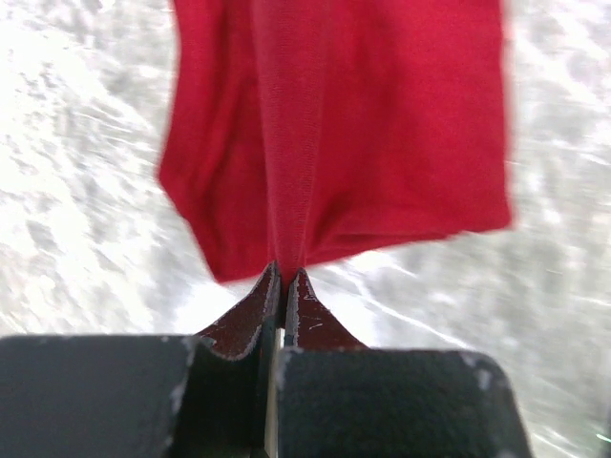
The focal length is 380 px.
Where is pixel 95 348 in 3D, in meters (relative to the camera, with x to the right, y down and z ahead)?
(-0.019, 0.011, 0.033)

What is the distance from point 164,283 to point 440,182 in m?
0.20

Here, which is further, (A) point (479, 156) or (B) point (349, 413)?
(A) point (479, 156)

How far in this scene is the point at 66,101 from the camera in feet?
0.74

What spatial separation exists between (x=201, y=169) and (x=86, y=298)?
11.3 cm

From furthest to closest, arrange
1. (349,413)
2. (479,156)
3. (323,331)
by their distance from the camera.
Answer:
(479,156) → (323,331) → (349,413)

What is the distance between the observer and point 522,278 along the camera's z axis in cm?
27.3

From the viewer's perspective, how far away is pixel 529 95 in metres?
0.26

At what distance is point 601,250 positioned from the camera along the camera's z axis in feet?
0.91

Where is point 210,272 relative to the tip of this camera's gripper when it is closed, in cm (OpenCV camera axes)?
(-5.5, 0.9, 9.5)

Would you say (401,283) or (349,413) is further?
(401,283)

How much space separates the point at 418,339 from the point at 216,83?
22.2cm

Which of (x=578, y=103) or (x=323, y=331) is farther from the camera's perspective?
(x=578, y=103)

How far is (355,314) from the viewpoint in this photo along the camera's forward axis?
26.2cm

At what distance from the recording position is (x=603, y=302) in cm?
28.3

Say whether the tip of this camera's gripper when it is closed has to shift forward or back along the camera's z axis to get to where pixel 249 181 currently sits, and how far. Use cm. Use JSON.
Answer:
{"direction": "forward", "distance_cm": 9.2}

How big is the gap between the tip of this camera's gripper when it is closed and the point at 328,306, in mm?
118

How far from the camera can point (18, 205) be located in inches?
9.05

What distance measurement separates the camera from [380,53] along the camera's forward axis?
24.1 cm

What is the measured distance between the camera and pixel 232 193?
24.1cm

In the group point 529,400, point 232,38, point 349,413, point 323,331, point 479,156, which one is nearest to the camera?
point 349,413

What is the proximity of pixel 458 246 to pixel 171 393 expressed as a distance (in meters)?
0.26

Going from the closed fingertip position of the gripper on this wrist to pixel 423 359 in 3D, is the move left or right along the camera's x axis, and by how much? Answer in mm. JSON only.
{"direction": "right", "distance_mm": 16}

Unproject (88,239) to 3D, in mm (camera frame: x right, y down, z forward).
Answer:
(-138, 5, 237)

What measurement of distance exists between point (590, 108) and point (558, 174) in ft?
0.17

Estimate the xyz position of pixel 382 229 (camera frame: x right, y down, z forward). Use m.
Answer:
(0.052, -0.001, 0.251)
